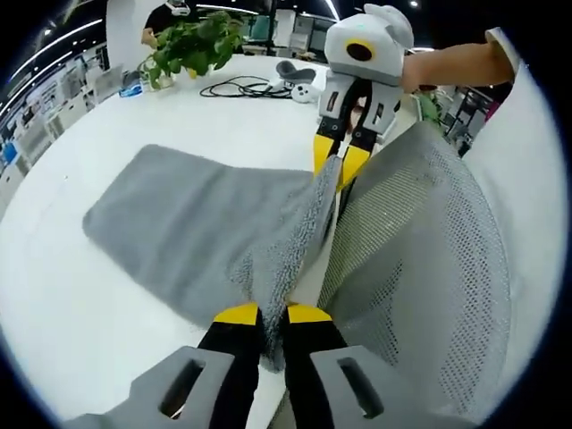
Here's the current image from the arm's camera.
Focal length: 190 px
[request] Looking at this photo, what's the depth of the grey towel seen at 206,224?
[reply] About 220 mm.
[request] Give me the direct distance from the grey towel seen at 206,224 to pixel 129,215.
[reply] Just about 128 mm.
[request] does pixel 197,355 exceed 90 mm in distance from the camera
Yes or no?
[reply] no
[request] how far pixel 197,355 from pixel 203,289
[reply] 137 mm or so.
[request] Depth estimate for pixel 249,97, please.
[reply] Depth: 475 mm.
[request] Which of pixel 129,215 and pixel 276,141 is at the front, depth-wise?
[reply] Pixel 129,215 sits closer.
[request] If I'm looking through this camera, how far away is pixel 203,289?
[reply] It's about 178 mm away.
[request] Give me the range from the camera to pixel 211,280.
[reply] Its depth is about 185 mm.
